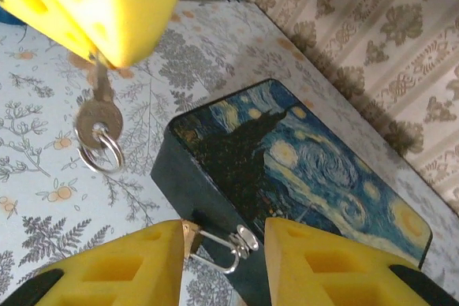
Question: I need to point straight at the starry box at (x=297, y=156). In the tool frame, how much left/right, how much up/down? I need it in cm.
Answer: Right 7.8 centimeters, down 9.6 centimeters

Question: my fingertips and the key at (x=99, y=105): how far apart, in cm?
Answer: 5.3 centimeters

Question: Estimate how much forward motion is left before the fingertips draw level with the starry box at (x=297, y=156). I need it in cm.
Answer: 19.5 centimeters

